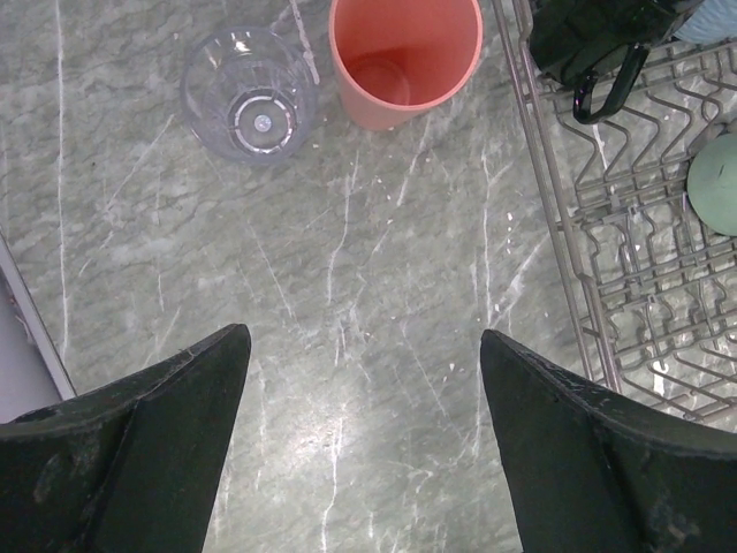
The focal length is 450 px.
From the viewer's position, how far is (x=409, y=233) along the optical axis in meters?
0.393

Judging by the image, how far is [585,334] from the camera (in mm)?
425

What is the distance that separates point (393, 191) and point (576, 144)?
0.563ft

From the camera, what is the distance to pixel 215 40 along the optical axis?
0.355m

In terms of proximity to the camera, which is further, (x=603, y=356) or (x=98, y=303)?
(x=603, y=356)

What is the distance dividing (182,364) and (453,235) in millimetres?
320

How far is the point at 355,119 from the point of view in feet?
1.167

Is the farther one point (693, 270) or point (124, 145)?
point (693, 270)

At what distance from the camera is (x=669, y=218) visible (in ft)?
1.376

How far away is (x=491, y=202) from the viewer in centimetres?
39.8

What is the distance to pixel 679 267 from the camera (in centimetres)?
42.6

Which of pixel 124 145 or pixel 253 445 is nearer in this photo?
pixel 124 145

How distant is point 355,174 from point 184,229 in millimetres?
148

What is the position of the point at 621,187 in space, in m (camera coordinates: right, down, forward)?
(0.234, -0.085, 0.411)

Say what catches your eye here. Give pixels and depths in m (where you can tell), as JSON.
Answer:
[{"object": "pink tumbler", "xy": [403, 58], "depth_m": 0.354}, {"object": "clear glass", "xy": [248, 98]}]

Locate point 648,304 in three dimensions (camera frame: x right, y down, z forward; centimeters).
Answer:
(26.4, 2.3, 41.9)

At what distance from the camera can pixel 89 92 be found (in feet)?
1.146

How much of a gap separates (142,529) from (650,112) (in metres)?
0.482
